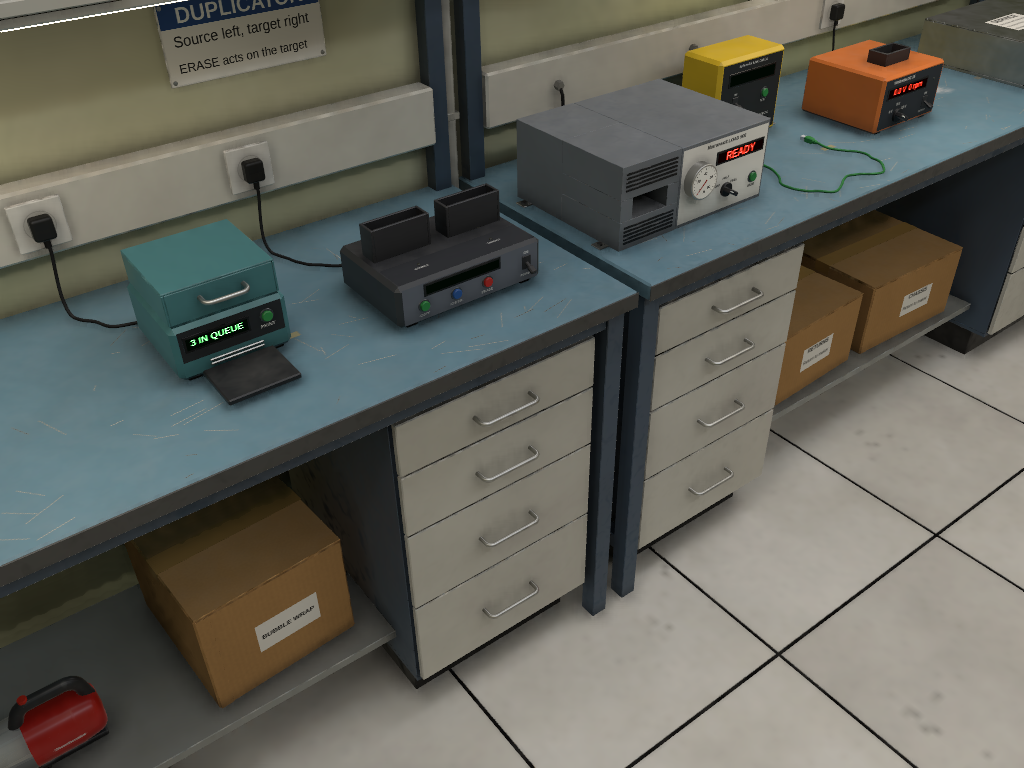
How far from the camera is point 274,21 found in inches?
65.95

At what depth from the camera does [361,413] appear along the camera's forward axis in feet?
4.598

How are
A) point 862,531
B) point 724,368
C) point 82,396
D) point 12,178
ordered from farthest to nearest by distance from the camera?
point 862,531, point 724,368, point 12,178, point 82,396

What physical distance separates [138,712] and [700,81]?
1772mm

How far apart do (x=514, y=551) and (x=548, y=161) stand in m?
0.782

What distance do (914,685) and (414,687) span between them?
1071 millimetres

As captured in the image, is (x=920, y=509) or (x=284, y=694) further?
(x=920, y=509)

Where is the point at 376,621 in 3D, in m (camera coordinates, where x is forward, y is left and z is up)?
(1.924, 0.278, -0.488)

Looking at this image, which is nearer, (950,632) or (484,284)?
(484,284)

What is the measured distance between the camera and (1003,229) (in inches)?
107.26

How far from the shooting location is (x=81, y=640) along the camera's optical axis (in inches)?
74.64

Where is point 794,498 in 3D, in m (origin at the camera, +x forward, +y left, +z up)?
(2.476, -0.747, -0.303)

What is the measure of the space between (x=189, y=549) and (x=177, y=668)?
268 mm

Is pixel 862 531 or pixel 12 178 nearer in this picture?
pixel 12 178

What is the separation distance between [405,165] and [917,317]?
1.649 m

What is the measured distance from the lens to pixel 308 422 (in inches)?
54.23

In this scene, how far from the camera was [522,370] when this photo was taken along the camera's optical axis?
163.5 centimetres

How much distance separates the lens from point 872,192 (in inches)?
78.53

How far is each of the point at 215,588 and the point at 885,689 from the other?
1393 mm

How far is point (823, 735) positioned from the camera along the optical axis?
190.8cm

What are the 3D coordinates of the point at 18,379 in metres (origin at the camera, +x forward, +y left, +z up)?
(1.478, 0.779, 0.007)

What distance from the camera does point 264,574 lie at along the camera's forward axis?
169.8 cm

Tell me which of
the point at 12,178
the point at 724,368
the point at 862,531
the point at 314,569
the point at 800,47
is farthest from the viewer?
the point at 800,47
